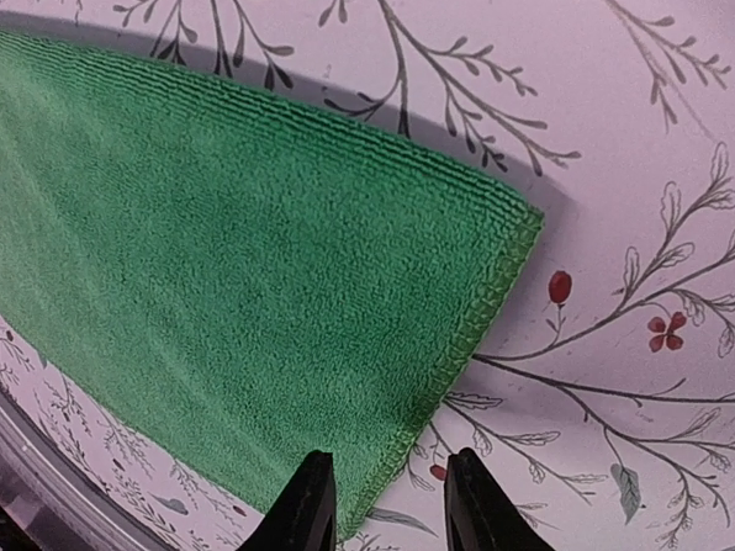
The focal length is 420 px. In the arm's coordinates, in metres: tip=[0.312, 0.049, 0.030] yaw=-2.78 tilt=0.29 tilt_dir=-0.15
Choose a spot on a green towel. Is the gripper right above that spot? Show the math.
Green towel: pixel (268, 279)
Going straight down, the gripper lands at: (405, 423)
Offset right in the image ≈ -0.035 m
Offset up in the image ≈ 0.040 m
Image right, in the arm's axes = (cos(yaw), sin(yaw)) = (cos(-2.78), sin(-2.78)) = (-0.935, -0.354)
Image up, in the arm's axes = (-sin(yaw), cos(yaw)) = (0.354, -0.935)
Move = offset right × image right + offset up × image up = -0.035 × (-0.935, -0.354) + 0.040 × (0.354, -0.935) = (0.047, -0.025) m
Target = tip + move = (0.312, 0.049) + (0.047, -0.025) = (0.359, 0.024) m
Distance to move = √(0.047² + (-0.025)²) = 0.053 m
Lined up (within 0.02 m)? 0.053 ≥ 0.02, so no
